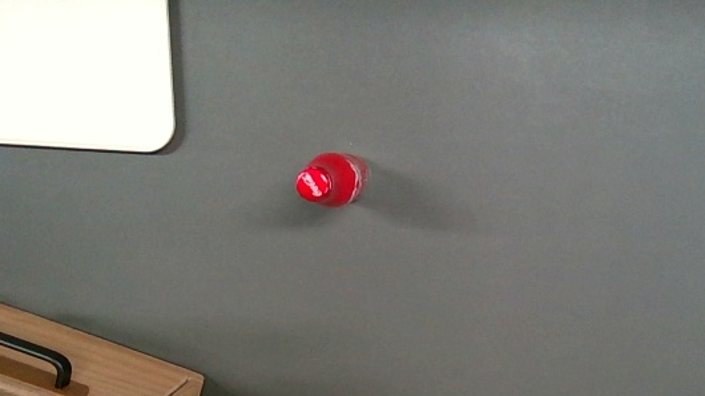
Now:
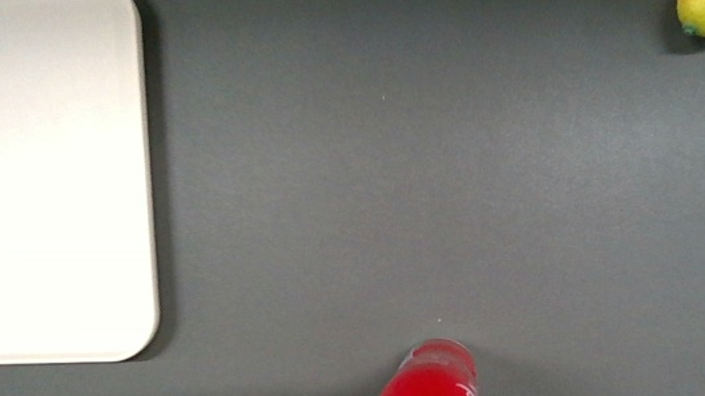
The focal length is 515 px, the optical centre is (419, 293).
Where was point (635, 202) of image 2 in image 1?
[470, 81]
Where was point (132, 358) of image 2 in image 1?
[154, 152]
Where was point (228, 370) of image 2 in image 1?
[219, 164]
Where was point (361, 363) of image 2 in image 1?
[301, 166]
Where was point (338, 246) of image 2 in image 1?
[290, 91]
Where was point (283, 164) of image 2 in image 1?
[258, 33]
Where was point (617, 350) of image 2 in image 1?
[452, 171]
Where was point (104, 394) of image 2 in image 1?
[139, 173]
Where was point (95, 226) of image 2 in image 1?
[133, 61]
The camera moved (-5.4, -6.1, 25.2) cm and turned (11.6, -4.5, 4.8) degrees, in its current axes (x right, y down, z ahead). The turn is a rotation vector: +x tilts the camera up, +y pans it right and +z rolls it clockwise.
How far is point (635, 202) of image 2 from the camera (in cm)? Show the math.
Match in image 1: (470, 81)
Lens distortion: small
Without the rotation = (470, 81) rotated by (-11.6, 4.5, -4.8) degrees = (494, 189)
Shift in x = 494 - 635 = -141 px
Pixels from centre = 494 - 419 = 75 px
Depth = (focal length * move right - pixels from centre * move ahead) / shift = (515 * (-5.4) - 75 * 25.2) / (-141) = (-2781 - 1890) / (-141) = -4671 / (-141) = 33.1 cm
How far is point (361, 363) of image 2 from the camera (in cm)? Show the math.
Match in image 1: (301, 166)
Lens distortion: small
Without the rotation = (301, 166) rotated by (-11.6, 4.5, -4.8) degrees = (340, 282)
Shift in y = 282 - 363 = -81 px
Pixels from centre = 282 - 293 = -11 px
Depth = (focal length * move down - pixels from centre * move ahead) / shift = (515 * (-6.1) - (-11) * 25.2) / (-81) = (-3141.5 - (-277.2)) / (-81) = -2864.3 / (-81) = 35.4 cm
